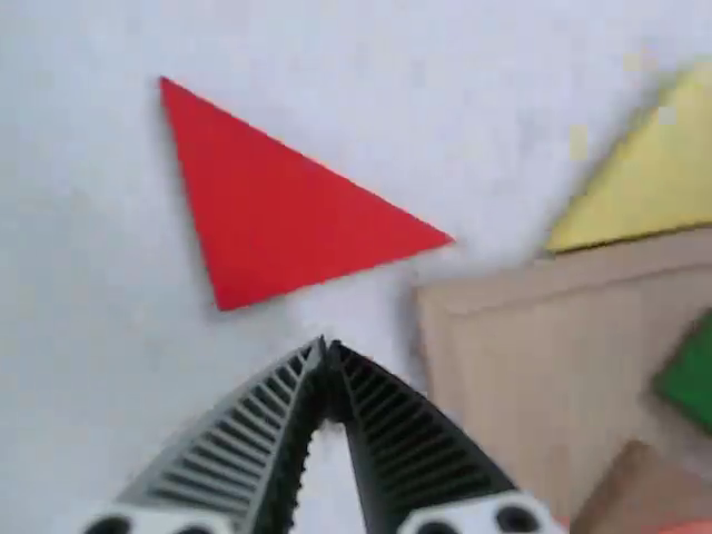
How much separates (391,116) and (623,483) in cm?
12.6

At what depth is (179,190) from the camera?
5.64 inches

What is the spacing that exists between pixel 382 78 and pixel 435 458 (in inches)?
4.17

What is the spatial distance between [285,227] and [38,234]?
0.070 meters

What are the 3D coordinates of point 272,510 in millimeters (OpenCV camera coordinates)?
(-14, 39, 82)

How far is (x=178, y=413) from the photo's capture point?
5.63 inches

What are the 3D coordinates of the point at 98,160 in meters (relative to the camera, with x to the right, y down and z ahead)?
(-0.073, -0.030, 0.142)

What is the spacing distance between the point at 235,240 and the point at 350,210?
0.032 metres

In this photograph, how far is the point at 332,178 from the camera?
137mm

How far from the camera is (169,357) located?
143mm

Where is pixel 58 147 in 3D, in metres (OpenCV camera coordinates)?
(-0.084, -0.034, 0.142)

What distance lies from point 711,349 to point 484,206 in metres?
0.074

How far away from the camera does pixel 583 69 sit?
0.490 ft

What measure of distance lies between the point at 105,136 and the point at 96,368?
0.066 m

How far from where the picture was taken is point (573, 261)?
0.464ft

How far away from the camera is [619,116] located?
0.150m

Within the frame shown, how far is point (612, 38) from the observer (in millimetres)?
150

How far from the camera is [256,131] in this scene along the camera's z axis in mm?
136
